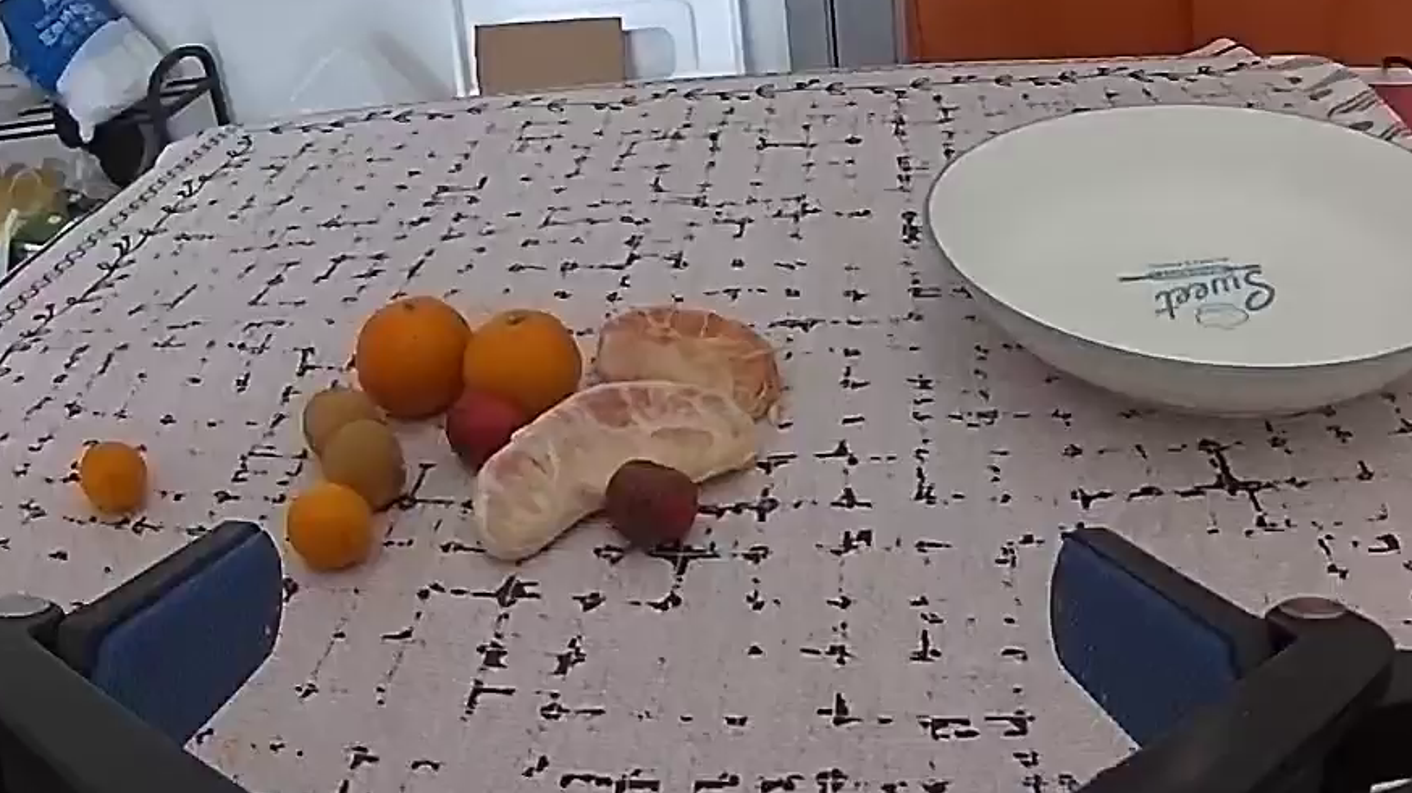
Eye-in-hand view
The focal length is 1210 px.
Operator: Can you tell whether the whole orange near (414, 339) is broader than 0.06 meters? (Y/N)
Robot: N
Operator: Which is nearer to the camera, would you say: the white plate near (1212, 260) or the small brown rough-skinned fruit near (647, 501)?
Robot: It looks like the small brown rough-skinned fruit is nearer.
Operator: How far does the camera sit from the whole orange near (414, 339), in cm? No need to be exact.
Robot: That's 39 centimeters.
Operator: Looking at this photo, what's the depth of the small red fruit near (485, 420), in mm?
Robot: That's 365 millimeters.
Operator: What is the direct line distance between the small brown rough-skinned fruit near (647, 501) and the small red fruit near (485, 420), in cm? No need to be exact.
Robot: Just about 7 centimeters.
